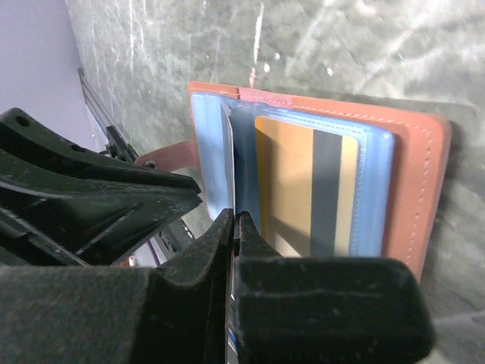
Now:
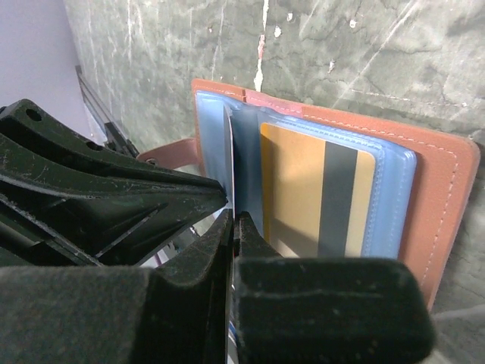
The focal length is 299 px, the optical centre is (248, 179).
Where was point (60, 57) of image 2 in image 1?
[63, 60]
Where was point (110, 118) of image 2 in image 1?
[111, 122]
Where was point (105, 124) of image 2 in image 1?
[107, 128]
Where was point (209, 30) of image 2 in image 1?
[206, 56]
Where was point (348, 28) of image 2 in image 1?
[326, 74]
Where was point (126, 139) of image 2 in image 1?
[127, 143]
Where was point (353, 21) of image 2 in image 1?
[330, 69]
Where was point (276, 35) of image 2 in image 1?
[265, 70]
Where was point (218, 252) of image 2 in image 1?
on the gripper
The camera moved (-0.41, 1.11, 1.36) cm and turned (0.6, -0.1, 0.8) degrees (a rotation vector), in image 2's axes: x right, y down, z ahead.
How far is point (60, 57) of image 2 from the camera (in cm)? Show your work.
In image 1: (63, 60)
Lens distortion: small
With the camera's turn undone = (63, 60) rotated by (-0.6, 0.1, -0.8) degrees = (63, 66)
Disparity in y = 66 - 57 = 9 px, too small to triangulate
Estimated depth ≈ 53.0 cm
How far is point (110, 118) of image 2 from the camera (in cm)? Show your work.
In image 1: (111, 122)
Lens distortion: small
With the camera's turn undone = (111, 122) rotated by (-0.6, 0.1, -0.8) degrees = (111, 127)
Disparity in y = 127 - 118 = 9 px, too small to triangulate
Estimated depth ≈ 45.6 cm
